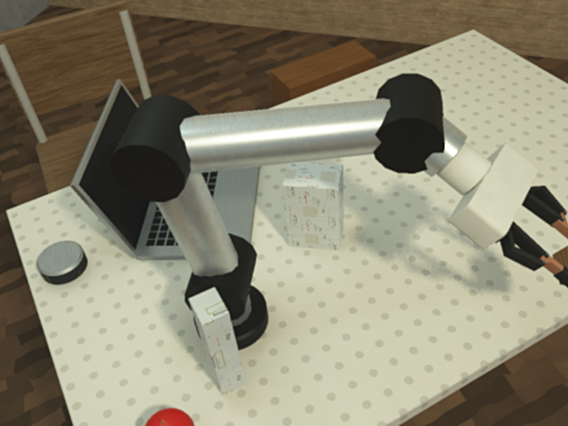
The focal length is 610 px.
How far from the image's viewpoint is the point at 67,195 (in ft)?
4.185

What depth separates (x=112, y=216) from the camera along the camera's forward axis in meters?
1.076

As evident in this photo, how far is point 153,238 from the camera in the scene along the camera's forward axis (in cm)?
114.9

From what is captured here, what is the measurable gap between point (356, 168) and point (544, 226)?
38.0cm

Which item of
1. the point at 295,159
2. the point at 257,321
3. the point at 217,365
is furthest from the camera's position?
the point at 257,321

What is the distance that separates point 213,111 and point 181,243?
7.001 feet

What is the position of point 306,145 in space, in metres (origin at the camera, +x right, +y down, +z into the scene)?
(0.028, -0.085, 0.759)

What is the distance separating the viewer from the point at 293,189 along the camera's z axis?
3.342ft

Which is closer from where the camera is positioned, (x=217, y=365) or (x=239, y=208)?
(x=217, y=365)

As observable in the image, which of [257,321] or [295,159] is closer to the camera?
[295,159]

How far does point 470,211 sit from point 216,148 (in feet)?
1.057

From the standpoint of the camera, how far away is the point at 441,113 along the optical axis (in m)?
0.786

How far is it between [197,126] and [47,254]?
0.529m

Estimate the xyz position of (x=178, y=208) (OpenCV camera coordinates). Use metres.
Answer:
(-0.136, -0.006, 0.784)

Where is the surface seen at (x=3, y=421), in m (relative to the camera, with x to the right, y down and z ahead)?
(-0.852, 0.631, 1.834)

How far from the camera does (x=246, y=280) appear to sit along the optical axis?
35.57 inches

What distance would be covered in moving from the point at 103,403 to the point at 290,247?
0.417 meters

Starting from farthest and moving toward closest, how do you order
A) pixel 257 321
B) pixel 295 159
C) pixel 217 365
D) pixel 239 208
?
pixel 239 208 → pixel 257 321 → pixel 217 365 → pixel 295 159

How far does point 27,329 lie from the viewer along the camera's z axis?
207.0cm

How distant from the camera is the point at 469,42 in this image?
157.9cm

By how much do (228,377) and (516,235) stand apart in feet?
1.485

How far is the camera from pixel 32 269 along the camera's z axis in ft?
3.723
